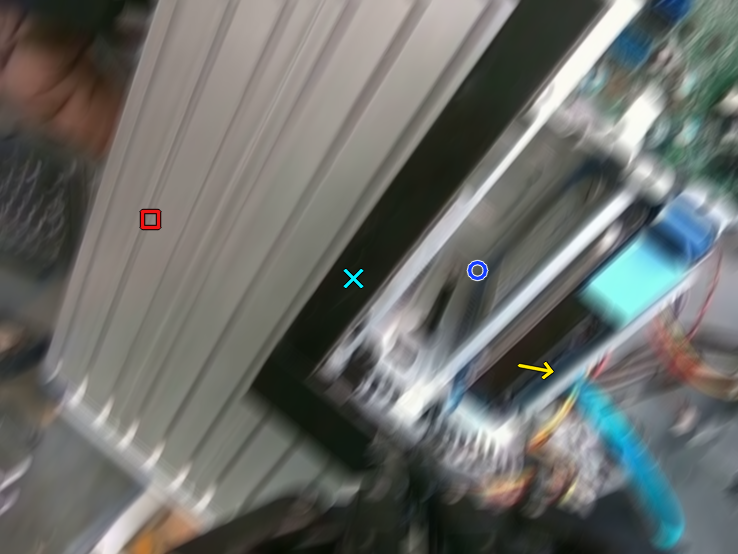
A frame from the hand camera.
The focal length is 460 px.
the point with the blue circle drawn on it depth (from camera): 0.33 metres
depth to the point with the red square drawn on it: 0.42 metres
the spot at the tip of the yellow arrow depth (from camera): 0.18 metres
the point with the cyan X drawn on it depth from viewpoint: 0.17 metres
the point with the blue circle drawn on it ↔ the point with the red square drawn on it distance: 0.30 metres
